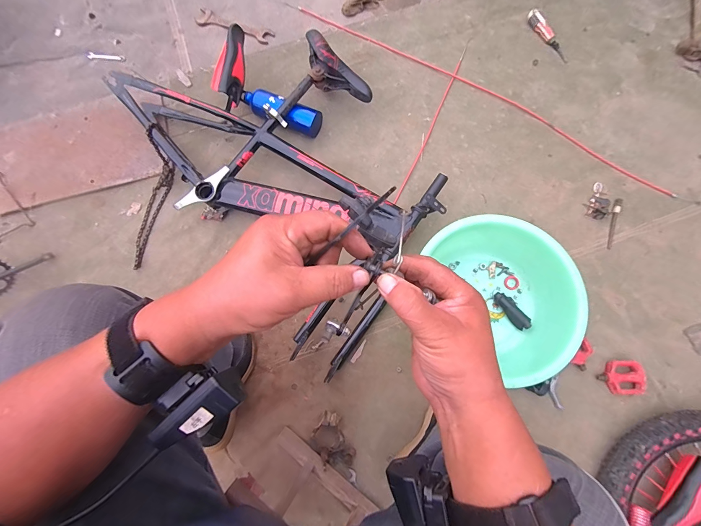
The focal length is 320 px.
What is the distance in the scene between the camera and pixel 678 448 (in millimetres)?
661

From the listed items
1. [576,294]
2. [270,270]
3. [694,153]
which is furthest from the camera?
[694,153]

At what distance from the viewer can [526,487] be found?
21.0 cm

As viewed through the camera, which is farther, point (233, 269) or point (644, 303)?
point (644, 303)

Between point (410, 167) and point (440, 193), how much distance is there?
112 millimetres

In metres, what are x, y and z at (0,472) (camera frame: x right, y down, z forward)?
(-0.215, 0.129, 0.197)

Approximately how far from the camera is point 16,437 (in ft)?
0.661

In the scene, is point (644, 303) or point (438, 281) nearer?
point (438, 281)

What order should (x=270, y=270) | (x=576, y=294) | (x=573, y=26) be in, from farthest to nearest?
(x=573, y=26), (x=576, y=294), (x=270, y=270)

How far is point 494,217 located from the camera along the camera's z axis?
72.0 centimetres

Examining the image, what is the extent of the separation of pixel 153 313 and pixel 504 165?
2.938ft

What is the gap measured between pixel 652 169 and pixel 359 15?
36.62 inches

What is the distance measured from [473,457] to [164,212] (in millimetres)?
878

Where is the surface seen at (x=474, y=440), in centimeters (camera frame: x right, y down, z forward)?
(8.8, 12.5, 22.7)

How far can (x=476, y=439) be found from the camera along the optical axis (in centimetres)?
22.6

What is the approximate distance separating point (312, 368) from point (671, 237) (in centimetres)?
95.7

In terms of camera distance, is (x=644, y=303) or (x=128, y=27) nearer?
(x=644, y=303)

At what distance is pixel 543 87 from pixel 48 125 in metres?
1.377

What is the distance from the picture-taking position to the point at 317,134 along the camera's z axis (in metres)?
0.879

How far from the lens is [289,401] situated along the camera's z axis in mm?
740

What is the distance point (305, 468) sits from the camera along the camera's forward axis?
66.6 centimetres

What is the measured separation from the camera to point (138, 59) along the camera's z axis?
36.05 inches

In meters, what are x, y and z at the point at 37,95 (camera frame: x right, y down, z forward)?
(-0.877, -0.471, 0.900)
